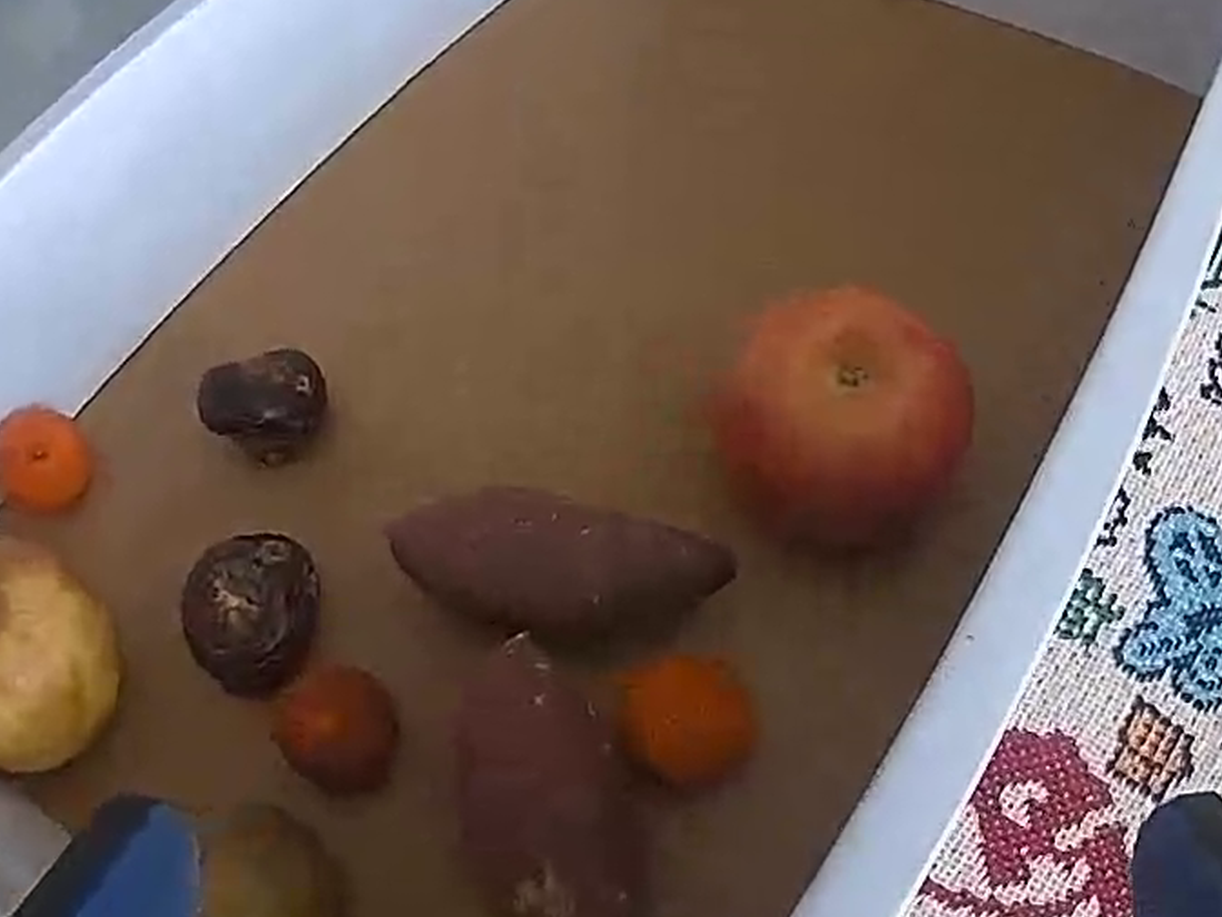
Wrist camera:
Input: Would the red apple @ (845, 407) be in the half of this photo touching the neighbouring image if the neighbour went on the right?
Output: yes
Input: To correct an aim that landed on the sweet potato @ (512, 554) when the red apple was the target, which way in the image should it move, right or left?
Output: right
